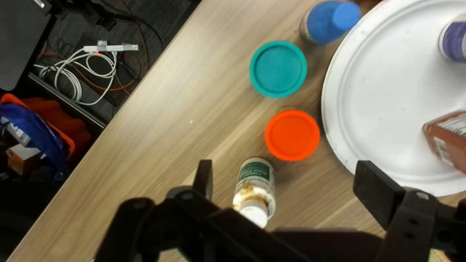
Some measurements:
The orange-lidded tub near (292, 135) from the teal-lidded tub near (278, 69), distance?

Approx. 65 millimeters

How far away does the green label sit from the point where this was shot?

Approx. 286 millimeters

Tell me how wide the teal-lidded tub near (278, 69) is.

Approx. 50 millimeters

